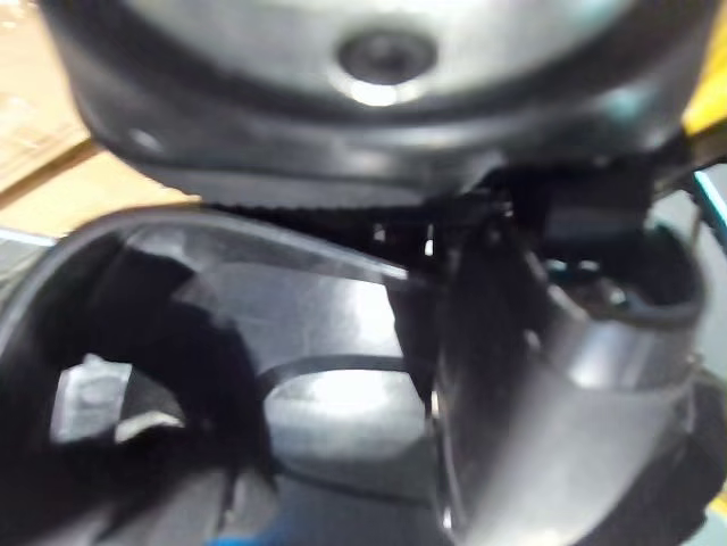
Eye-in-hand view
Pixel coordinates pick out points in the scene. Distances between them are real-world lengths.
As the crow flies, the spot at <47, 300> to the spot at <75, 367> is 0.9 inches.
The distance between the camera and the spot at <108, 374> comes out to 3.4 inches.
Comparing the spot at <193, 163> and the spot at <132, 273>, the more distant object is the spot at <132, 273>.
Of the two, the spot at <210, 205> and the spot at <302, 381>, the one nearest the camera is the spot at <210, 205>.
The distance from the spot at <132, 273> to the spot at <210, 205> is 1.2 inches.
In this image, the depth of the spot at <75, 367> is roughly 3.3 inches.
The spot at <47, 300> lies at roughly 2.7 inches from the camera.
